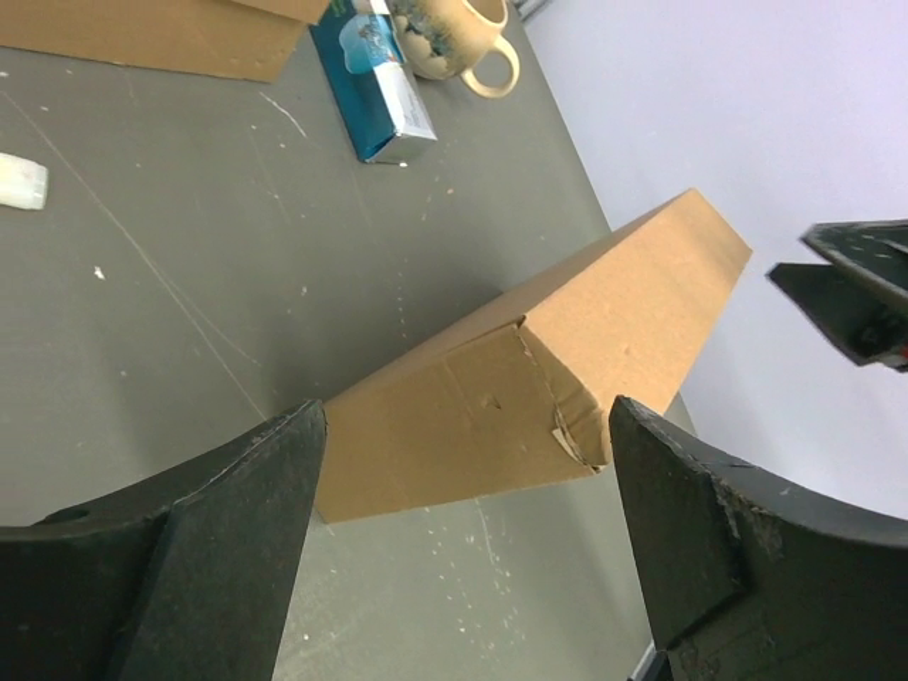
Determine if the end effector, advanced 900 mm along its pointing direction, would still be short of the mug. (Y/N)
N
If the gripper moves 70 mm in the direction it points, is it still short of the box at (493, 407), or not? (Y/N)
N
how much to nudge the hand left or right for the mug
(Unit: mm) No need to be exact.
17 mm to the left
Do we move right or left to line up with the box at (493, 407)?
right
